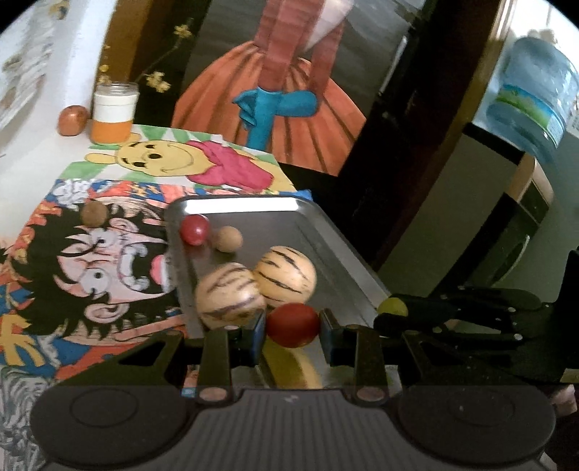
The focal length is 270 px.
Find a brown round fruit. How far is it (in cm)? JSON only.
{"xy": [228, 239], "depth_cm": 25.7}
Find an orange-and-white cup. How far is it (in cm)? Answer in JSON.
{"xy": [115, 100], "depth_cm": 31.7}
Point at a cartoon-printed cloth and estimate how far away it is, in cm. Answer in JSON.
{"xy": [199, 161], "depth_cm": 42.0}
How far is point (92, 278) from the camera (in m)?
0.178
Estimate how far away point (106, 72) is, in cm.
34.1
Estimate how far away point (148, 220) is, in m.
0.265
